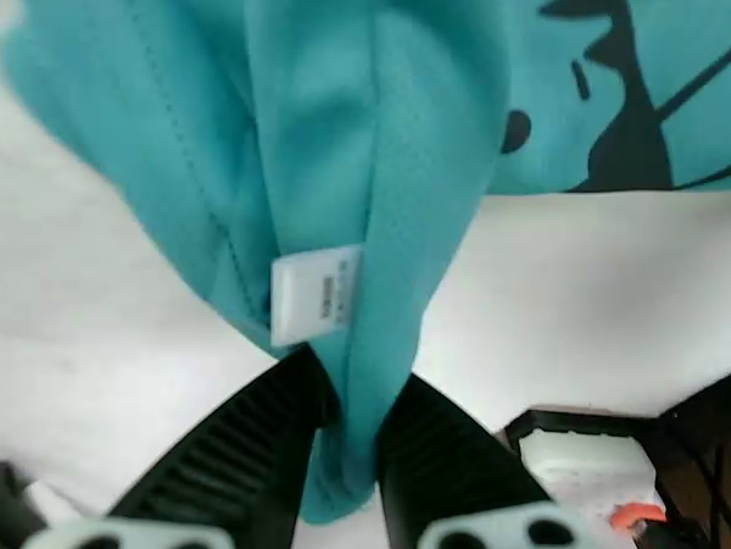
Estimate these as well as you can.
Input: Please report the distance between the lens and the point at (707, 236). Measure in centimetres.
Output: 17.9cm.
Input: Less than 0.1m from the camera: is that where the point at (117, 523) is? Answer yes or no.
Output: Yes.
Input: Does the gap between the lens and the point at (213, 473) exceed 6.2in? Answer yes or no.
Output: No.
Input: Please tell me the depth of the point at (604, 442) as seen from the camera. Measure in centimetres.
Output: 23.4cm.
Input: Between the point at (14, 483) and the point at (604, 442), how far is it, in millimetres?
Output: 234mm.
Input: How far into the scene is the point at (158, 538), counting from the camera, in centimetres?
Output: 7.3cm.
